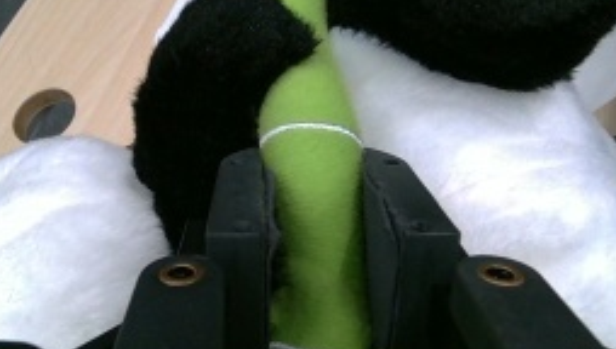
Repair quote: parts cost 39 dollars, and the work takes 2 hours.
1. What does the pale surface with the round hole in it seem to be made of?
It seems to be made of light-coloured wood.
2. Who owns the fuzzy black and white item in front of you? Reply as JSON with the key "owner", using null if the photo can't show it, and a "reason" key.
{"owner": null, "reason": "The photo doesn't show who owns it."}
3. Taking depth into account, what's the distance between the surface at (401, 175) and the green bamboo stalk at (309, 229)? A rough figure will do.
My estimate is 19 mm.
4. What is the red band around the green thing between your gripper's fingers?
The band is white, not red; it looks like a thin line of thread.
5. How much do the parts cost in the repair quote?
39 dollars
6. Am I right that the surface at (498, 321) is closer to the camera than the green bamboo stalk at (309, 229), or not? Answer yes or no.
Yes
